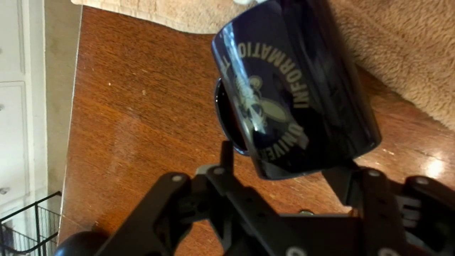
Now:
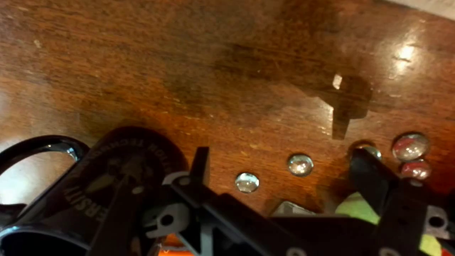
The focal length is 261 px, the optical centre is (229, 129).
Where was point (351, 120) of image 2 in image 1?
hidden
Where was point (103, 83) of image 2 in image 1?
[177, 126]
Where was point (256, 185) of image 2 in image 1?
hidden
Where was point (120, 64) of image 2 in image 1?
[192, 115]
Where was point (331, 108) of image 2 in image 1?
hidden
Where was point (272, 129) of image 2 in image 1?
[289, 185]
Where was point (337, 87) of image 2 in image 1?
hidden
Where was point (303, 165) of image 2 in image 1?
hidden
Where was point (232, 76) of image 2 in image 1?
hidden
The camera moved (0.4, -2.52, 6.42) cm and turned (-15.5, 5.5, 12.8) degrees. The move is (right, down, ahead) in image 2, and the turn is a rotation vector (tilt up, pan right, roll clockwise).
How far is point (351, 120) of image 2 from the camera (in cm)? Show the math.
Same point in image 1: hidden, so can't triangulate
Depth ≈ 17.0 cm
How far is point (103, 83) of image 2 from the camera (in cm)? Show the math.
Same point in image 1: (177, 126)
Lens distortion: small
Corrected for the turn = (177, 126) rotated by (15.5, -5.5, -12.8) degrees = (141, 68)
Shift in x = 141 − 103 = 38 px
Pixels from centre = 141 − 229 = -88 px
Depth = (focal length × move right − pixels from centre × move ahead) ÷ shift = (261 × 0.4 − (-88) × 6.42) ÷ 38 = (104.4 − (-564.96)) ÷ 38 = 669.36 ÷ 38 = 17.6 cm
